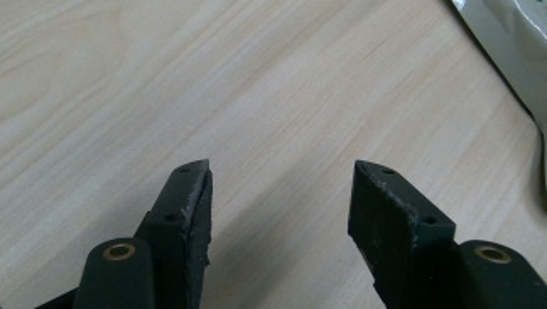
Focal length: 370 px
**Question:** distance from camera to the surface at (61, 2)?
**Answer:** Approx. 14.9 cm

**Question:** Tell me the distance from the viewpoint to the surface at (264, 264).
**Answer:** Approx. 12.7 cm

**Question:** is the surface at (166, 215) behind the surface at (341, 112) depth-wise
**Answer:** No

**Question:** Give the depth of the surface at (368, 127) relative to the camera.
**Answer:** Approx. 15.5 cm

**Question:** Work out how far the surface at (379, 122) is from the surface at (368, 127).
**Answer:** Approx. 0.5 cm

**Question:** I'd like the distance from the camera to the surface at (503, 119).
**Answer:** Approx. 17.0 cm

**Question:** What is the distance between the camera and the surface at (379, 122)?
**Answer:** Approx. 15.7 cm

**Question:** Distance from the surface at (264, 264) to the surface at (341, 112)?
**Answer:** Approx. 7.0 cm

